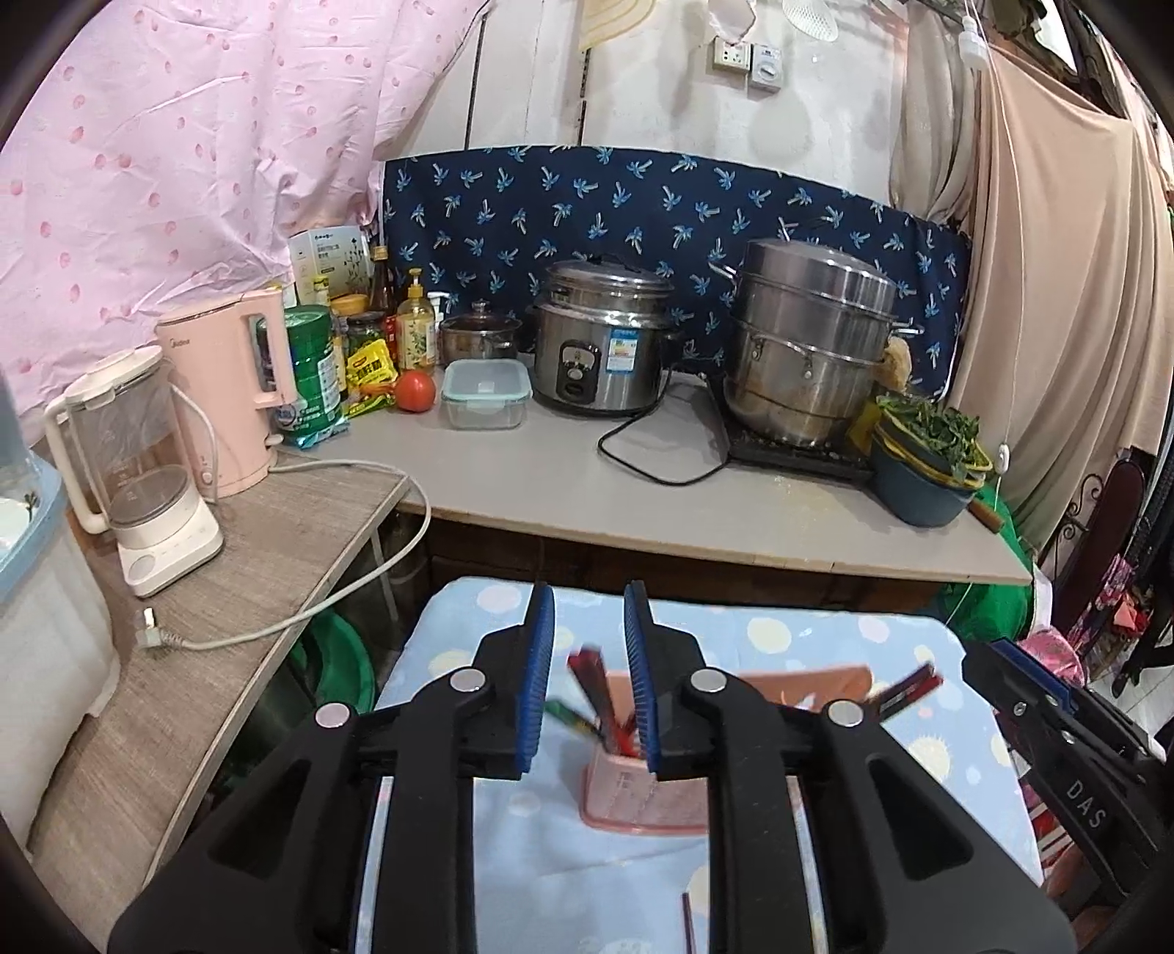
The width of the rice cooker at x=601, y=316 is 222 mm.
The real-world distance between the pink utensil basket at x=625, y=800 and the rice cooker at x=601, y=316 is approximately 660 mm.
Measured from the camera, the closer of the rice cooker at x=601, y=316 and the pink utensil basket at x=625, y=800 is the pink utensil basket.
